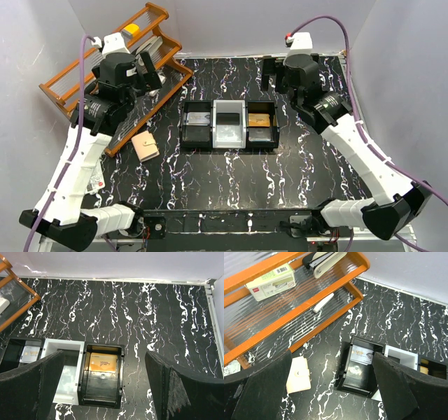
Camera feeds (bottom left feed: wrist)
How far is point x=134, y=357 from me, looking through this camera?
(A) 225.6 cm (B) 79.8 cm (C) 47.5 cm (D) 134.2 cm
(C)
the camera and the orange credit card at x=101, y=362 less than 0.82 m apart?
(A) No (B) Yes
(B)
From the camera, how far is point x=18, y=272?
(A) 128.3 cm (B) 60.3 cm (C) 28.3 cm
(B)
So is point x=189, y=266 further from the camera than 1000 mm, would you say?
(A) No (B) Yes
(A)
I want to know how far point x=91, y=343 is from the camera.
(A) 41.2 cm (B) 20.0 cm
(A)
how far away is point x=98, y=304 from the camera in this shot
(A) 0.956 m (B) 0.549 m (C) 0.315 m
(B)
